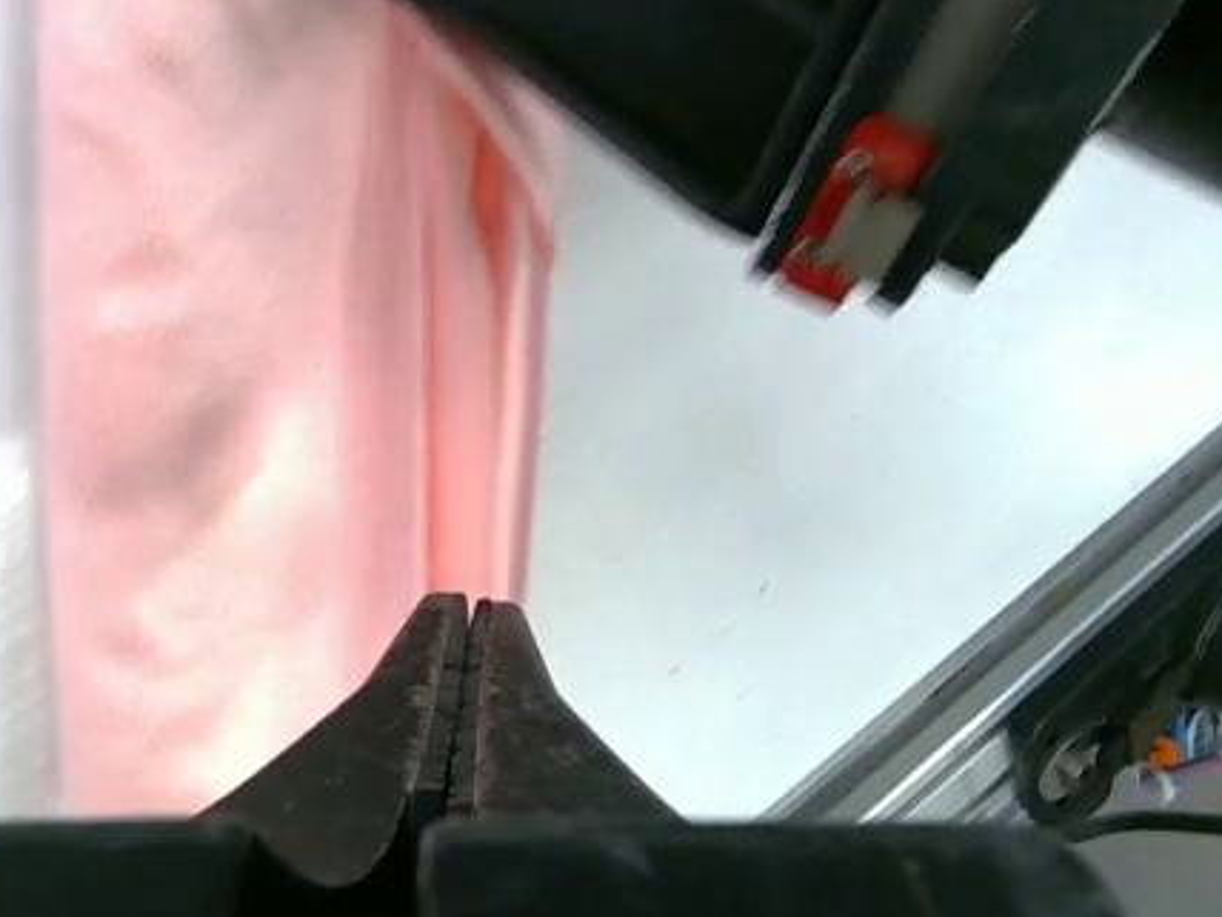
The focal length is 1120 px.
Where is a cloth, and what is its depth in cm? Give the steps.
Location: (295, 207)
Edges: (44, 302), (543, 302)
Size in the image = 543 − 44 = 499 px
Physical size ≈ 8.5 cm
Depth = focal length × physical size ÷ size in the image = 1120 × 8.5 ÷ 499 = 19.1 cm
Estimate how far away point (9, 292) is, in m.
0.163
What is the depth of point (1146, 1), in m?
0.092
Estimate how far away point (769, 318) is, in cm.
24.2
